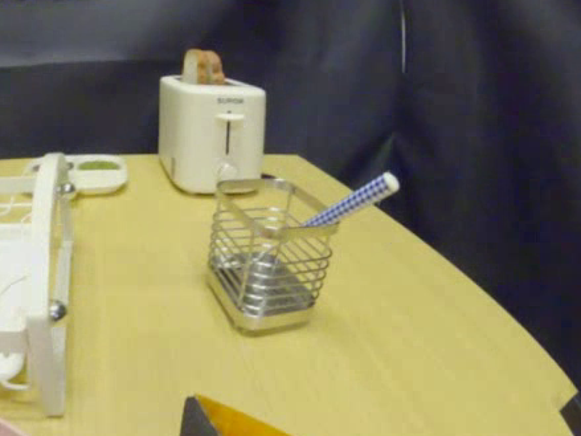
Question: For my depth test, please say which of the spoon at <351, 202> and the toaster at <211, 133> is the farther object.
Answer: the toaster

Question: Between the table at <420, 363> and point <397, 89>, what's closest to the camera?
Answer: the table at <420, 363>

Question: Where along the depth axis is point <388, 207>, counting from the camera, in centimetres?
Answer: 114.6 cm

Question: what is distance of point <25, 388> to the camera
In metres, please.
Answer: 0.188 m

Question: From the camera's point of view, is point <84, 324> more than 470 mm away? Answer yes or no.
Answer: no

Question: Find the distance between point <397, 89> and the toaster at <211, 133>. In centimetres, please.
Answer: 70.5 cm

